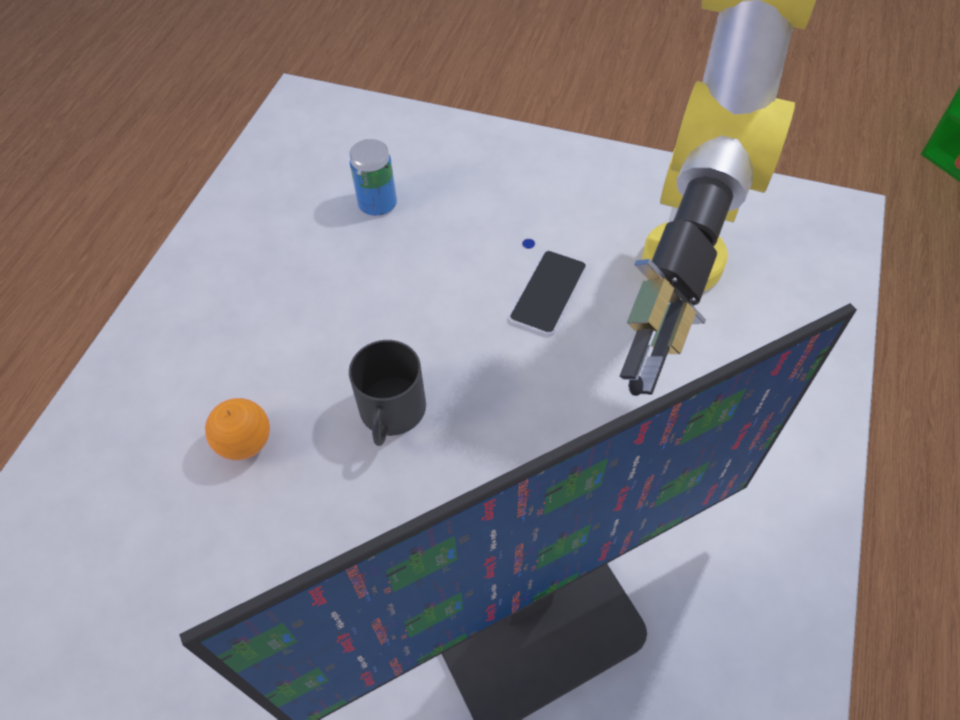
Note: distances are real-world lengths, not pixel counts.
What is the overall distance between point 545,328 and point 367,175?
0.353 metres

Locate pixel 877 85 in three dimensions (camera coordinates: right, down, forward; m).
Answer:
(1.283, -0.886, 2.602)

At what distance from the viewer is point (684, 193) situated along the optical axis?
2.676ft

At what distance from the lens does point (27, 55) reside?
9.074 ft

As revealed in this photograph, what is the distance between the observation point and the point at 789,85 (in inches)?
102.75

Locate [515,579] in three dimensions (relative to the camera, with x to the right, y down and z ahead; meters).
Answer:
(0.033, 0.203, 0.747)

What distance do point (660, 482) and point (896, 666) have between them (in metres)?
1.224

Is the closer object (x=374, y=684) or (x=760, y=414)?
(x=760, y=414)

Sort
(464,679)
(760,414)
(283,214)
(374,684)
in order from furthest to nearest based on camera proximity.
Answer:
(283,214) > (464,679) > (374,684) > (760,414)

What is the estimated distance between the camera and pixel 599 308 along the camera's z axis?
1.175m

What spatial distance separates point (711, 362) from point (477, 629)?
519mm

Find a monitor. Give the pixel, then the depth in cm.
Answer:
[517, 557], 69.8 cm

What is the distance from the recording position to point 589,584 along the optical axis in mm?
942

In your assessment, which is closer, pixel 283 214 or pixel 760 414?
pixel 760 414

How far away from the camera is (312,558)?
976mm

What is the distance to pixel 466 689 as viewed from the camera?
2.890ft

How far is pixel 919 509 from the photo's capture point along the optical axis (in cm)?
180.5

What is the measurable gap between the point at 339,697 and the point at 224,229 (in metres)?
0.781

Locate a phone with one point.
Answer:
(548, 293)
